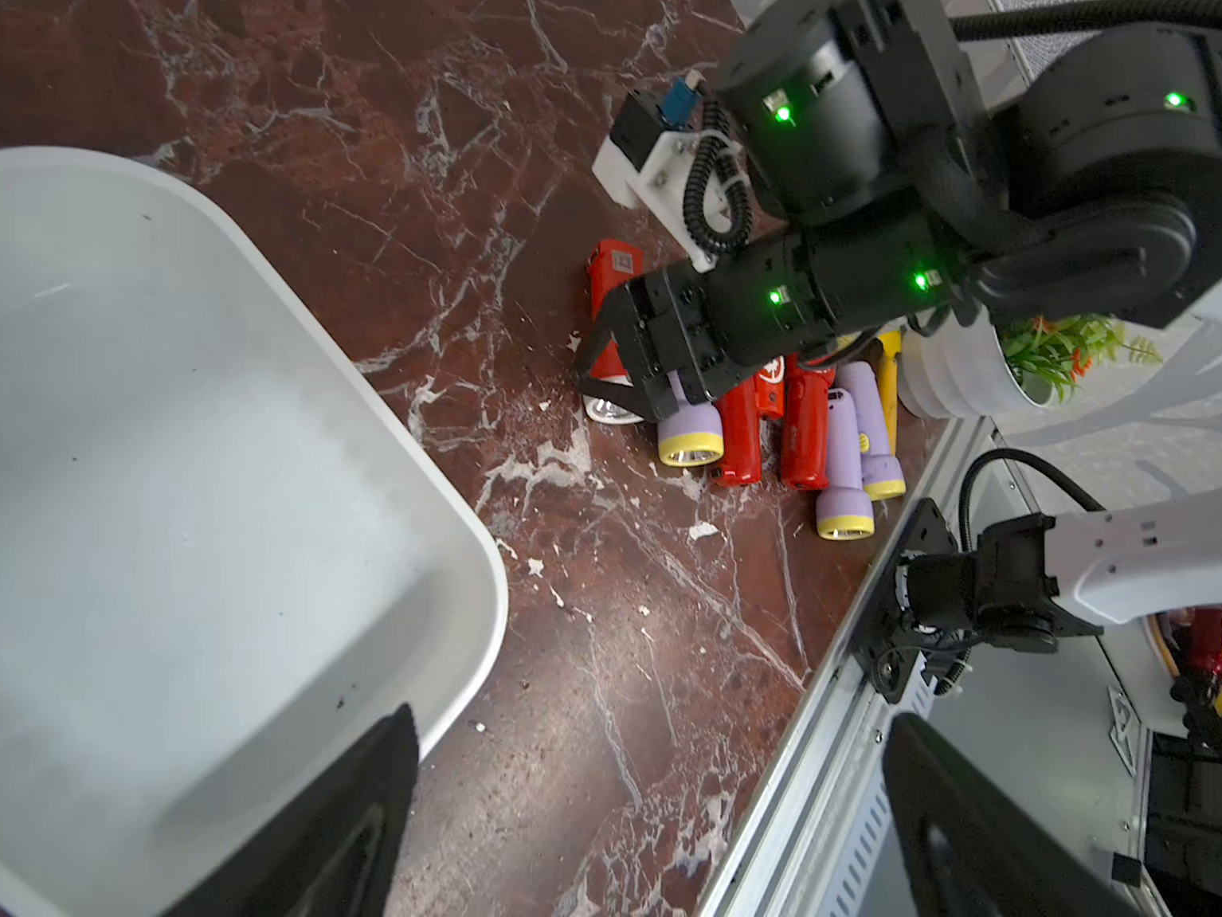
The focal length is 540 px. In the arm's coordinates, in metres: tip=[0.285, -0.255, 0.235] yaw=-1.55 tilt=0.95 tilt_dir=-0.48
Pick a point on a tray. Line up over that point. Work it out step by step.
Tray: at (136, 459)
Where the gripper would land: (405, 666)
Error right in the picture ≈ -0.118 m
Error up in the picture ≈ 0.081 m
Picture right, in the arm's axes = (cos(yaw), sin(yaw)) = (cos(-1.55), sin(-1.55)) = (0.021, -1.000)
Picture up, in the arm's axes = (-sin(yaw), cos(yaw)) = (1.000, 0.021)
Move = error right · picture right + error up · picture up = -0.118 · (0.021, -1.000) + 0.081 · (1.000, 0.021) = (0.079, 0.120) m
New position = tip + move = (0.285, -0.255) + (0.079, 0.120) = (0.364, -0.135) m
Distance to move = √(0.079² + 0.120²) = 0.144 m
Already lined up (within 0.02 m)? 0.144 ≥ 0.02, so no
